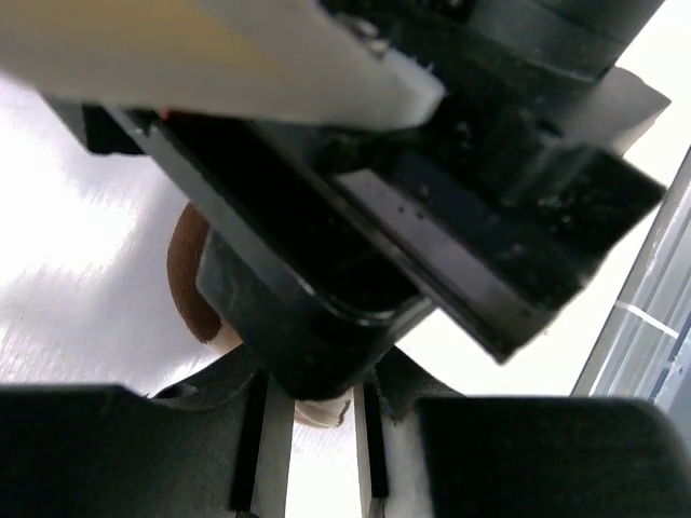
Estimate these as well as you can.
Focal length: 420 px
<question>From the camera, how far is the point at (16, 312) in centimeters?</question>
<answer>13.5 cm.</answer>
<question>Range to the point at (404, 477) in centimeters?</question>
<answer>3.0 cm.</answer>
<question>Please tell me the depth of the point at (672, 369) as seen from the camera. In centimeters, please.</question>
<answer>29.8 cm.</answer>
